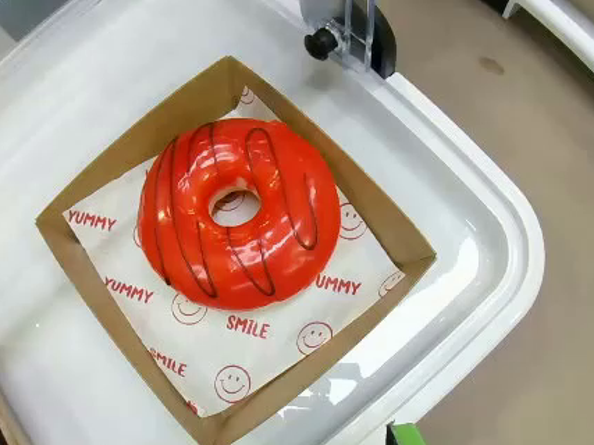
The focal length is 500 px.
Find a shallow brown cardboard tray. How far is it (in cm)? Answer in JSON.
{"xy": [210, 95], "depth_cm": 24.3}
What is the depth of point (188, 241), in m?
0.21
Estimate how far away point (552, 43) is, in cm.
24.2
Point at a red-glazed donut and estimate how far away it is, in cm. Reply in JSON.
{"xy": [248, 266], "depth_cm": 21.1}
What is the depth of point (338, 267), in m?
0.24
